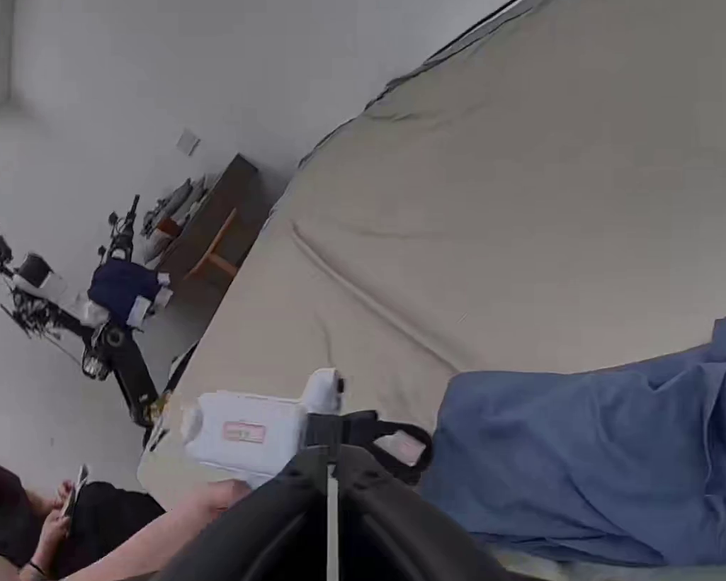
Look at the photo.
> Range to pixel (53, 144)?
2.036 m
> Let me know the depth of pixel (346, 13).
1.182 m
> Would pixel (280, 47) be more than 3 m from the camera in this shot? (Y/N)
N
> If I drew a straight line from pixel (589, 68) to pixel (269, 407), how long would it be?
0.662 m
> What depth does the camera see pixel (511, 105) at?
0.644 m
